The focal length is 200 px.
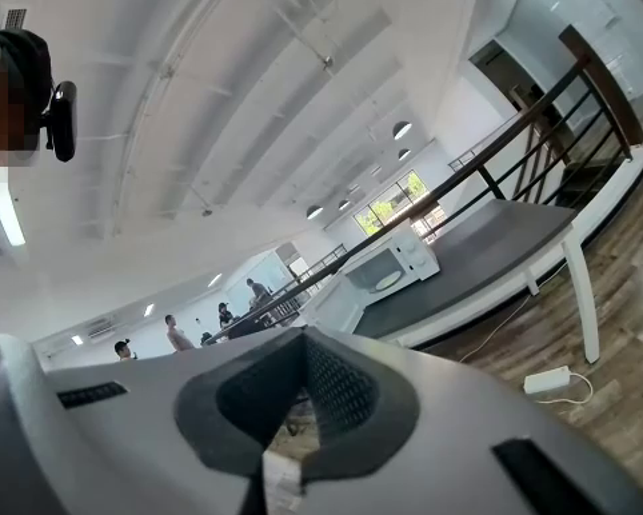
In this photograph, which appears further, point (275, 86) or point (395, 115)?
point (395, 115)

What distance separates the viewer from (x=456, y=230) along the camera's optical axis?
3.901ft

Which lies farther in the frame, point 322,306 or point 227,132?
point 227,132

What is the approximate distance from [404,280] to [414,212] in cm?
70.8

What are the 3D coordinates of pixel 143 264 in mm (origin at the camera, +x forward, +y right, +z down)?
(2968, -3264, 234)

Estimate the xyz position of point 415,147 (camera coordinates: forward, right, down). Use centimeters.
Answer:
(664.5, 364.2, -404.4)

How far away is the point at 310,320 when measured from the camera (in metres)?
0.812

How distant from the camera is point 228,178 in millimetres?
4291

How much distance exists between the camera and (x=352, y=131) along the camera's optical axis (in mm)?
5069

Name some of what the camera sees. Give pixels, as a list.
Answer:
- boxy white microwave (394, 267)

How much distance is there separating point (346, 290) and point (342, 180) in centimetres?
682.3

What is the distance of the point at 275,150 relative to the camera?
415.8 centimetres

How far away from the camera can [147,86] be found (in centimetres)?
118.4

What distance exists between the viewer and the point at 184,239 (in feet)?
12.594

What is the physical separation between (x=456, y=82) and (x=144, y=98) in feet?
17.340

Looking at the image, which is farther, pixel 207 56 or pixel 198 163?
pixel 198 163

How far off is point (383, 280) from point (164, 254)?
13.517 feet

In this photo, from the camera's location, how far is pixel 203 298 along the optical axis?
19.416ft
